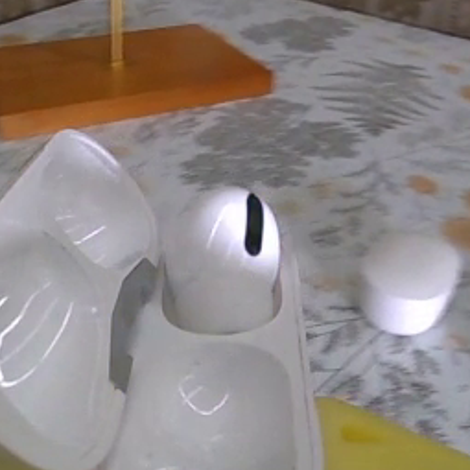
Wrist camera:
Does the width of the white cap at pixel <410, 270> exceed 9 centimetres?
No.
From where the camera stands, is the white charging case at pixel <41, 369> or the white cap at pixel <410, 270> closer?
The white charging case is closer.
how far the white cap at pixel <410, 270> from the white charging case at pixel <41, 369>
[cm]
About 28.6 centimetres apart.
